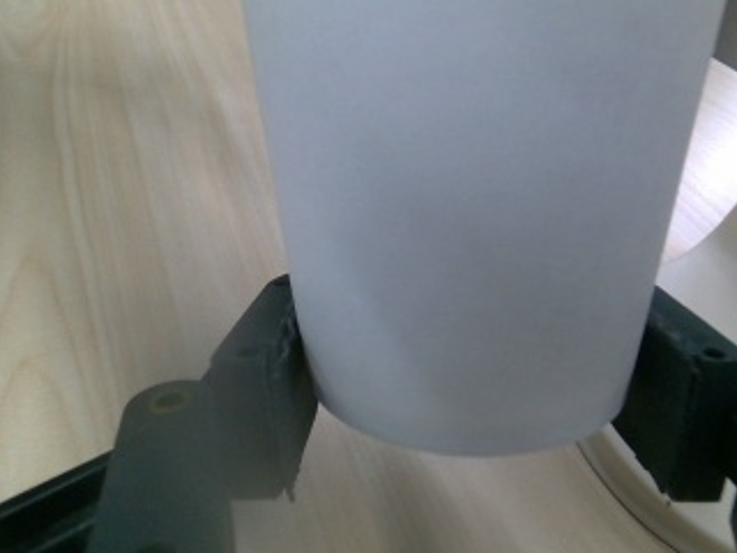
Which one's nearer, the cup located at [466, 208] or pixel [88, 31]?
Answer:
The cup located at [466, 208]
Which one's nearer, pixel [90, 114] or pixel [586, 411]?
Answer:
Pixel [586, 411]
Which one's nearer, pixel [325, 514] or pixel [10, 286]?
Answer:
Pixel [325, 514]
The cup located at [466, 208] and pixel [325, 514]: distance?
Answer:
98 millimeters
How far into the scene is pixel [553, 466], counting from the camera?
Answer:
138 millimeters
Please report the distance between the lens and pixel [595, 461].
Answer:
138 millimeters
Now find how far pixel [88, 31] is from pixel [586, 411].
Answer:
309 millimeters
